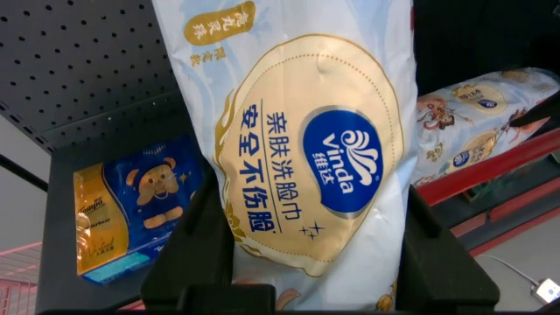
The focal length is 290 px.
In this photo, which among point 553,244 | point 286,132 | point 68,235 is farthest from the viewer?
point 553,244

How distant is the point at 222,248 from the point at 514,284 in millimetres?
1566

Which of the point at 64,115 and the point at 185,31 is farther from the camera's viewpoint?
the point at 64,115

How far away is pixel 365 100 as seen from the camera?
0.209 feet

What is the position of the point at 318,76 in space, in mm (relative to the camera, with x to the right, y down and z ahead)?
(9, -19, 63)

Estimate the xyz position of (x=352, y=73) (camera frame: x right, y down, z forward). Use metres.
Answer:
(0.017, -0.019, 0.063)

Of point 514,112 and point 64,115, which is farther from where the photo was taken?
point 64,115

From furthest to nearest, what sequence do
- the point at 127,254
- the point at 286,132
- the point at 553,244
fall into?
the point at 553,244 → the point at 127,254 → the point at 286,132

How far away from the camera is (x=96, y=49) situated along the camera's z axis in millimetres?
413

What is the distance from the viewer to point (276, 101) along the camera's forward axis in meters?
0.066

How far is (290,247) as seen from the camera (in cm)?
7.4

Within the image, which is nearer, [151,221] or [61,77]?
[151,221]

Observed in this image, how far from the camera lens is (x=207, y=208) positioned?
3.47 inches

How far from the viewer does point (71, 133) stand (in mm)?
490

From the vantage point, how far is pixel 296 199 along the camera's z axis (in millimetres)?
70

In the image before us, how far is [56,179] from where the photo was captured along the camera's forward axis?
46.3cm

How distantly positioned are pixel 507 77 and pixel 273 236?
439 mm

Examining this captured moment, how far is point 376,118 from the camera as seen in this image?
0.214ft

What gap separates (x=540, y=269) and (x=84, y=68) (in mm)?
1693

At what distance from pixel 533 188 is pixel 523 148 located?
558mm

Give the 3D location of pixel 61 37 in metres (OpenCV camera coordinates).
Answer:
(-0.284, -0.168, 0.387)

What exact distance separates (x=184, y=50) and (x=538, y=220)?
5.469 feet

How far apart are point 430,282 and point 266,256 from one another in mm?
40
